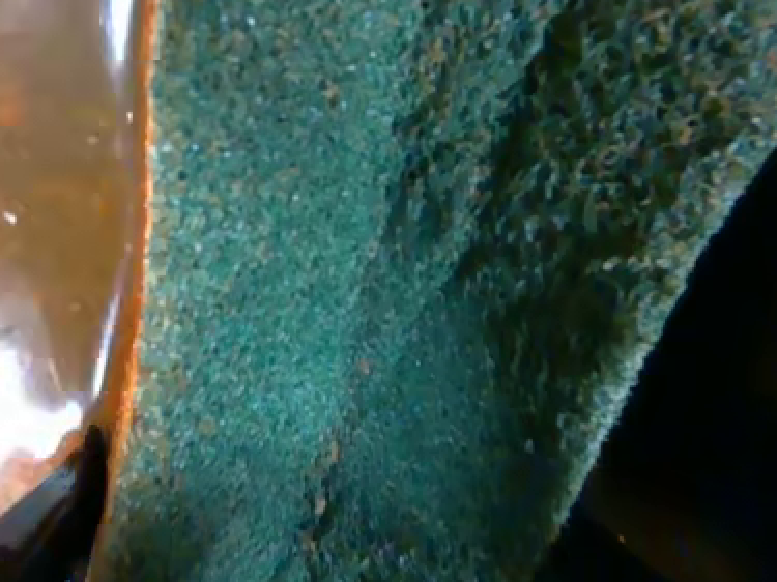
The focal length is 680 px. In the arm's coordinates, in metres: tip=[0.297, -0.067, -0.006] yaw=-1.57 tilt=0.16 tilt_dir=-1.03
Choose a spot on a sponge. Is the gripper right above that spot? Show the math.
Sponge: at (423, 235)
Where the gripper would land: (294, 473)
Offset right in the picture ~ 0.010 m
Offset up in the picture ~ 0.042 m
Picture right, in the arm's axes = (cos(yaw), sin(yaw)) = (cos(-1.57), sin(-1.57)) = (0.001, -1.000)
Picture up, in the arm's axes = (-sin(yaw), cos(yaw)) = (1.000, 0.001)
Move = offset right * picture right + offset up * picture up = 0.010 * (0.001, -1.000) + 0.042 * (1.000, 0.001) = (0.042, -0.010) m
Target = tip + move = (0.297, -0.067) + (0.042, -0.010) = (0.339, -0.077) m
Distance to move = sqrt(0.042**2 + (-0.010)**2) = 0.043 m
Lined up (within 0.02 m)? 0.043 >= 0.02, so no
